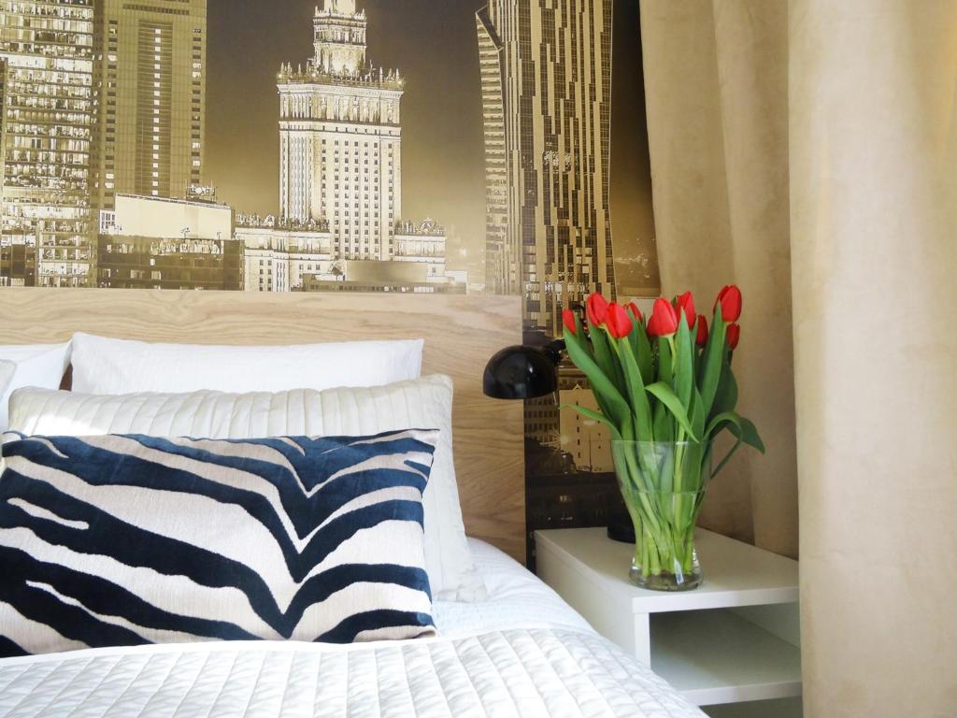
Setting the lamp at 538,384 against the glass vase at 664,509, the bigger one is the lamp.
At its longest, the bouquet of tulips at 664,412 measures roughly 1.4 ft.
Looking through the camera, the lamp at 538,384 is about 5.4 ft away.
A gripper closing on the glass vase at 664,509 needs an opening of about 0.3 ft.
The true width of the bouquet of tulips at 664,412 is 0.8 ft.
